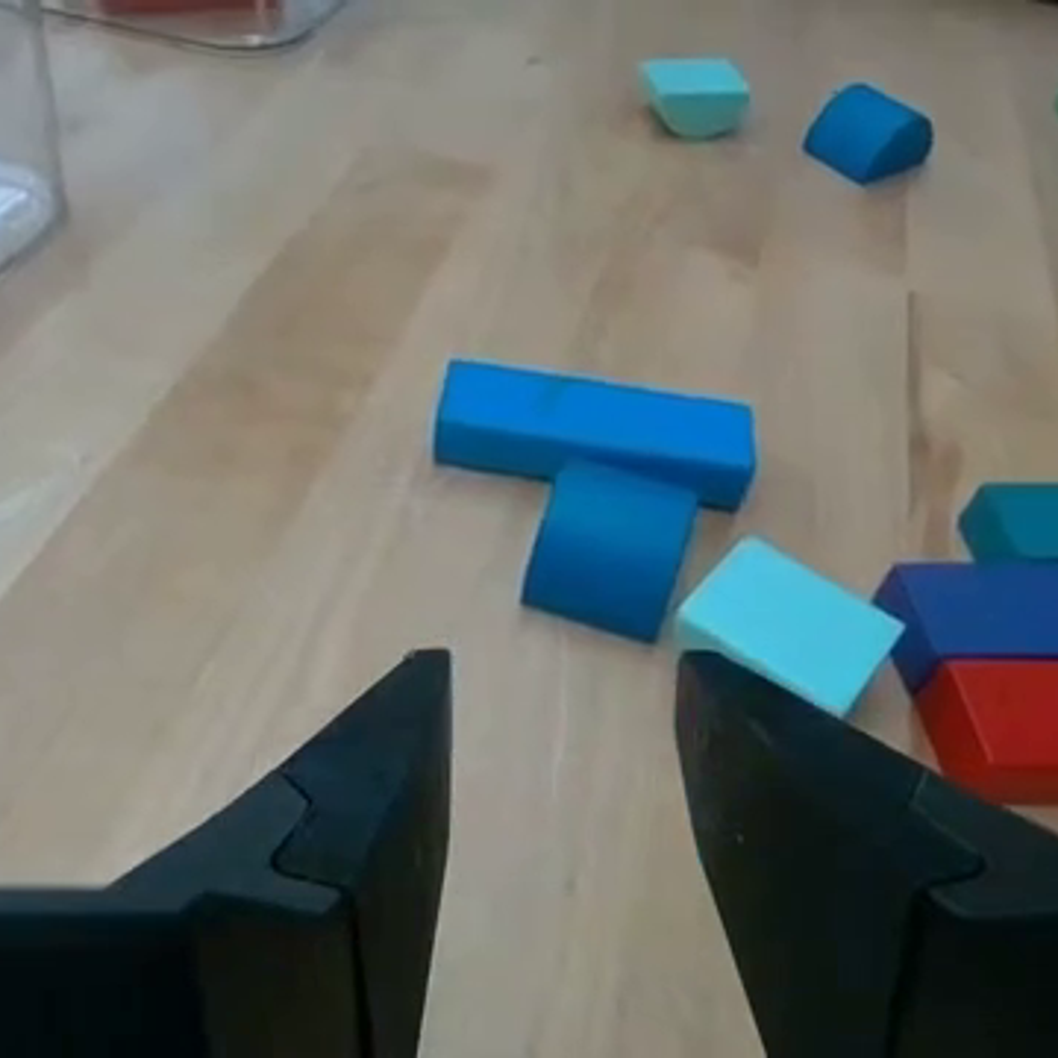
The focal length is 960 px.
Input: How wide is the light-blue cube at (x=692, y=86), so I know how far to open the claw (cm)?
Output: The light-blue cube at (x=692, y=86): about 3.6 centimetres.
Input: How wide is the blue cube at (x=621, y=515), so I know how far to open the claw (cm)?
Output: The blue cube at (x=621, y=515): about 2.9 centimetres.
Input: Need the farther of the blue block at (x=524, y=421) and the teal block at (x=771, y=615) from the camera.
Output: The more distant is the blue block.
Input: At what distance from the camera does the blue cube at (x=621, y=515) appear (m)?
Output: I'd say 0.200 metres.
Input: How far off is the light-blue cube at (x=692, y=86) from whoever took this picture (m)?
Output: Close to 0.346 metres.
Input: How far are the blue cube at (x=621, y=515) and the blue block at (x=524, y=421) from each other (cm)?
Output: 3.8 centimetres or so.
